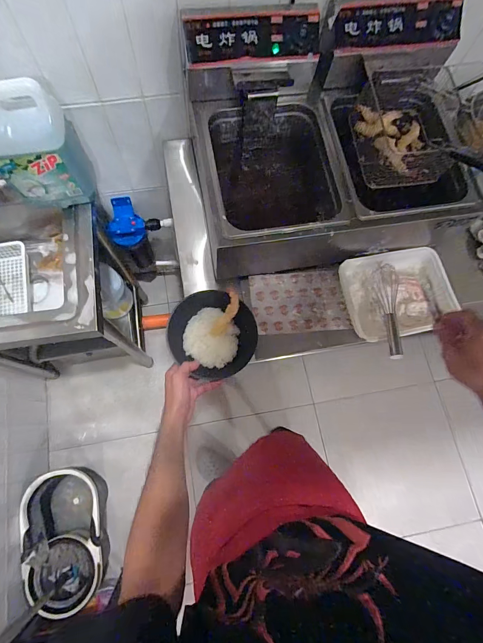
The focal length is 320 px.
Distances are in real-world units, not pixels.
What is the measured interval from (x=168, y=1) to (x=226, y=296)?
58.1 centimetres

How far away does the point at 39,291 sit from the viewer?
3.276 feet

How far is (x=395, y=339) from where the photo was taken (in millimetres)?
718

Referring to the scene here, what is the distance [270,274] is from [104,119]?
1.957ft

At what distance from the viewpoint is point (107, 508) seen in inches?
53.91

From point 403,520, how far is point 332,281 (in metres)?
1.220

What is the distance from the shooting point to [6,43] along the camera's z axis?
2.139 ft

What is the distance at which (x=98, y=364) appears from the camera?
1620 mm

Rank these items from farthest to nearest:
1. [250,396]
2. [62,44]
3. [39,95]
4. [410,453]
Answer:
[250,396] → [410,453] → [62,44] → [39,95]

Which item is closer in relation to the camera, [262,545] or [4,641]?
[262,545]

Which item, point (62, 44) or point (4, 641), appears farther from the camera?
point (4, 641)

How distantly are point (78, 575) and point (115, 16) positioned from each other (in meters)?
1.629

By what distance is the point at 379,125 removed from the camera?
0.738 meters

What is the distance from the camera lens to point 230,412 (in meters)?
1.609

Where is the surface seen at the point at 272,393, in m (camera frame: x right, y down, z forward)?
(0.145, 0.353, 1.560)

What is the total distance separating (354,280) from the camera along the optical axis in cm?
79.5

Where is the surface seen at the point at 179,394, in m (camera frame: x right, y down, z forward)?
(-0.115, 0.136, 0.580)

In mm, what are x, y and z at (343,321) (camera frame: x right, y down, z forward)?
(241, 2, 781)

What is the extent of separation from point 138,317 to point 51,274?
462mm

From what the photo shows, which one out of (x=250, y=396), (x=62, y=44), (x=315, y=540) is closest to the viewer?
(x=315, y=540)

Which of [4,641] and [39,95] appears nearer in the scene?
[39,95]

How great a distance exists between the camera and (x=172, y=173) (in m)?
1.010

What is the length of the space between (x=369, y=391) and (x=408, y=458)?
299mm
